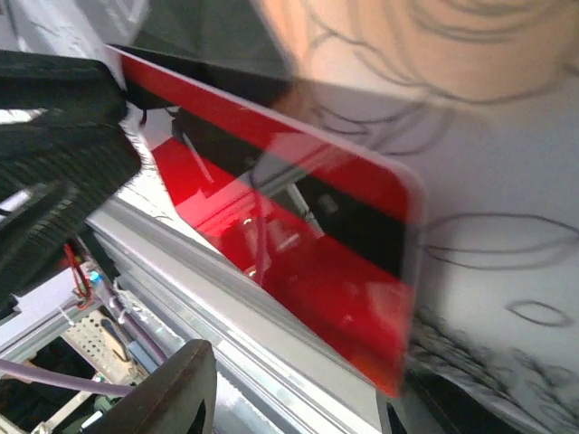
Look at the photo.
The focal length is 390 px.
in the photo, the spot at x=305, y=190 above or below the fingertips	above
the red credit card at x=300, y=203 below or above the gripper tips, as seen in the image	above
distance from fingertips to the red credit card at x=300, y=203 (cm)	4.6
